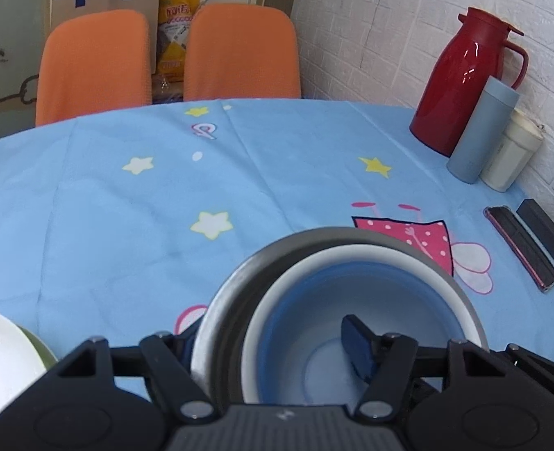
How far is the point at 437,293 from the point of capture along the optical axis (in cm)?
13.0

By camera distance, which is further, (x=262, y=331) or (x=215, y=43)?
(x=215, y=43)

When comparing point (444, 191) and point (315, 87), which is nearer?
point (444, 191)

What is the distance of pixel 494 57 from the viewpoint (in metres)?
0.368

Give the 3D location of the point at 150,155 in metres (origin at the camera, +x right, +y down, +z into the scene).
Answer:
(-0.156, -0.087, 0.347)

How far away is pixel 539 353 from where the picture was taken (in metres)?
0.219

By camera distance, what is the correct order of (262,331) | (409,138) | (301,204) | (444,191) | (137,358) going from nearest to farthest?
(137,358)
(262,331)
(301,204)
(444,191)
(409,138)

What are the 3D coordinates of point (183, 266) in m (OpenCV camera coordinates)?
(-0.078, 0.033, 0.243)

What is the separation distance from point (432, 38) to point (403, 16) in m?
0.123

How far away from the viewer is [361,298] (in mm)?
140

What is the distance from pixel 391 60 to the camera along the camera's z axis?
70.6 centimetres

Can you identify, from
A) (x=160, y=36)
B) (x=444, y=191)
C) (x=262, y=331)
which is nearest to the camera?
(x=262, y=331)

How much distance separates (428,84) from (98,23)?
0.852 meters

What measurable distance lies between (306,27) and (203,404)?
133.8 centimetres

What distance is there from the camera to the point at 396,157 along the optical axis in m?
0.445

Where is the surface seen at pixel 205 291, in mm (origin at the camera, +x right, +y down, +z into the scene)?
(-56, 51, 229)

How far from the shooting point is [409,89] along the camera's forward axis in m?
0.675

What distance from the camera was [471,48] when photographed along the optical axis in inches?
15.07

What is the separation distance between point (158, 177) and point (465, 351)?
32.3cm

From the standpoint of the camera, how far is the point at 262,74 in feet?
2.907

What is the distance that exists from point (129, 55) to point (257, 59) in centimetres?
39.3

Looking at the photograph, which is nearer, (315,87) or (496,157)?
(496,157)

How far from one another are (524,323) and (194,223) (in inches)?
14.74
